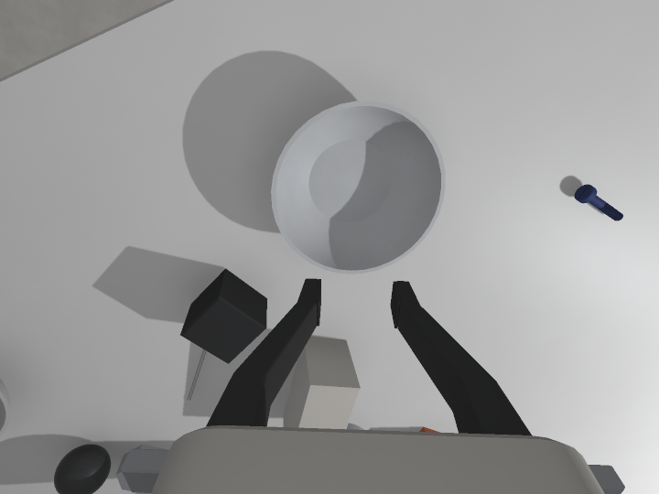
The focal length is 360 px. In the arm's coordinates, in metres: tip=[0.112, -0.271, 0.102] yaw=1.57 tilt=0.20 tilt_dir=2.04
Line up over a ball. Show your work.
Ball: pixel (82, 470)
Spot straight below the gripper: (321, 207)
Gap right in the picture ≈ -0.211 m
Gap up in the picture ≈ -0.221 m
Picture right, in the arm's axes = (cos(yaw), sin(yaw)) = (cos(1.57), sin(1.57)) = (0.001, 1.000)
Picture up, in the arm's axes = (-sin(yaw), cos(yaw)) = (-1.000, 0.001)
Move = gap right × picture right + gap up × picture up = -0.211 × (0.001, 1.000) + (-0.221) × (-1.000, 0.001) = (0.221, -0.211) m
New position = tip + move = (0.112, -0.271) + (0.221, -0.211) = (0.333, -0.482) m
Distance to move = √(0.221² + (-0.211)²) = 0.306 m
Lined up before moving (within 0.02 m)? 0.306 ≥ 0.02, so no
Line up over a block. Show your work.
Block: pixel (226, 316)
Spot straight below the gripper: (321, 207)
Gap right in the picture ≈ -0.073 m
Gap up in the picture ≈ -0.066 m
Picture right, in the arm's axes = (cos(yaw), sin(yaw)) = (cos(1.57), sin(1.57)) = (0.001, 1.000)
Picture up, in the arm's axes = (-sin(yaw), cos(yaw)) = (-1.000, 0.001)
Move = gap right × picture right + gap up × picture up = -0.073 × (0.001, 1.000) + (-0.066) × (-1.000, 0.001) = (0.066, -0.073) m
New position = tip + move = (0.112, -0.271) + (0.066, -0.073) = (0.178, -0.344) m
Distance to move = √(0.066² + (-0.073)²) = 0.098 m
Lined up before moving (within 0.02 m)? 0.098 ≥ 0.02, so no
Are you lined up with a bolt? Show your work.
Bolt: pixel (601, 205)
Spot straight below the gripper: (321, 207)
Gap right in the picture ≈ 0.236 m
Gap up in the picture ≈ -0.004 m
Picture right, in the arm's axes = (cos(yaw), sin(yaw)) = (cos(1.57), sin(1.57)) = (0.001, 1.000)
Picture up, in the arm's axes = (-sin(yaw), cos(yaw)) = (-1.000, 0.001)
Move = gap right × picture right + gap up × picture up = 0.236 × (0.001, 1.000) + (-0.004) × (-1.000, 0.001) = (0.004, 0.236) m
New position = tip + move = (0.112, -0.271) + (0.004, 0.236) = (0.116, -0.035) m
Distance to move = √(0.004² + 0.236²) = 0.236 m
Lined up (within 0.02 m)? 0.236 ≥ 0.02, so no
